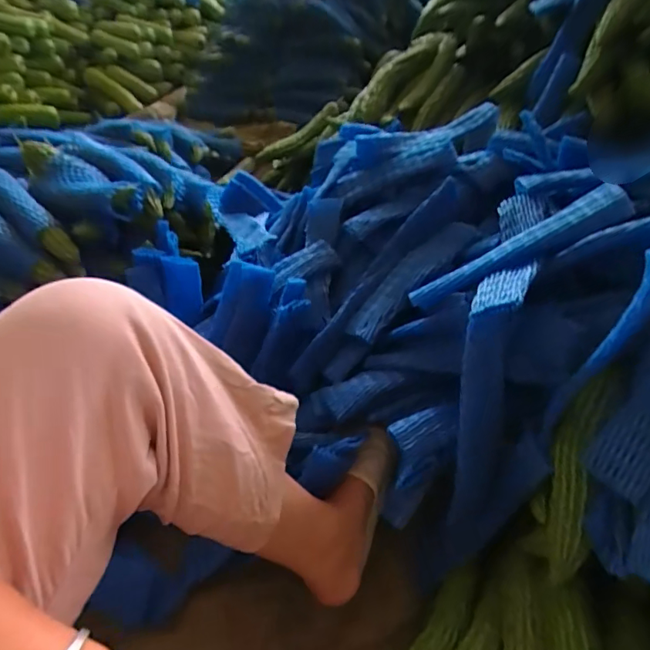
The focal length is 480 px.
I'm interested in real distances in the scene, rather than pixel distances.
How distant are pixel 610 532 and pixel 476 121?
0.628 meters

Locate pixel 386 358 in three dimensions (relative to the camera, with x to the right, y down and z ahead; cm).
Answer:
(8.0, 4.3, 62.4)

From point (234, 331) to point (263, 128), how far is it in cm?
101.8

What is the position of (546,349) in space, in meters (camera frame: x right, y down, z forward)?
(0.232, 0.026, 0.507)

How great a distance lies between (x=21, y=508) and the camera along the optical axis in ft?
1.052

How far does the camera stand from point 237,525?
0.426 m

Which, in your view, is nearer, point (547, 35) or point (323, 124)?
point (547, 35)

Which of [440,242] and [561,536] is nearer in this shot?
[561,536]

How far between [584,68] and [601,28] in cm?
5.6

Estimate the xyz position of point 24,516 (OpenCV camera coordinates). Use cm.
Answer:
(-20.1, 12.8, 32.0)

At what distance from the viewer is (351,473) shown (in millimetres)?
581

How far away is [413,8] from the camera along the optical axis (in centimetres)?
191.8

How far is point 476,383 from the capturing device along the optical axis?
528 mm

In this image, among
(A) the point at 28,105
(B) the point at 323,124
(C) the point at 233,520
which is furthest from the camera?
(A) the point at 28,105

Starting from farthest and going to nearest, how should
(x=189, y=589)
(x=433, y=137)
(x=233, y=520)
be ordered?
(x=433, y=137) → (x=189, y=589) → (x=233, y=520)

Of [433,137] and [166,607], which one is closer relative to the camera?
[166,607]

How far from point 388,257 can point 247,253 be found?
0.773 feet

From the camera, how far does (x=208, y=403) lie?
1.288 feet

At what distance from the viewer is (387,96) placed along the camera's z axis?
0.998 m

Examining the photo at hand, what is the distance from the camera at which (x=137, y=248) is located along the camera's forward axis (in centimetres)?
71.5

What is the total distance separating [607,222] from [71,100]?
1748 mm

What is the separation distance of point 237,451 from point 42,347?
169 millimetres

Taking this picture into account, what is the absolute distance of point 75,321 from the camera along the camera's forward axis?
1.084 ft
